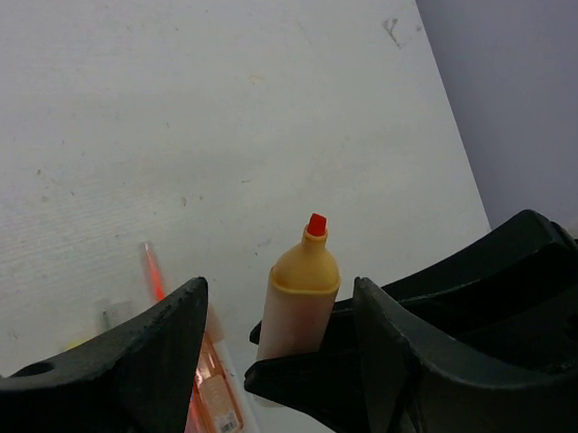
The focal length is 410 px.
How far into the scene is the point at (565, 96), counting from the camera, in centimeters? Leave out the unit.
54.2
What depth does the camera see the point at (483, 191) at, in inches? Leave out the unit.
25.8
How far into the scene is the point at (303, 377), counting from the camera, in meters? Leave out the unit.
0.145
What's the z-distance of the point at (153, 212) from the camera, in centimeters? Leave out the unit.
31.6
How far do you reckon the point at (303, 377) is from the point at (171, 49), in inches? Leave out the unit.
12.2
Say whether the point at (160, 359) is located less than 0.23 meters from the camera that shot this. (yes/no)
Yes.
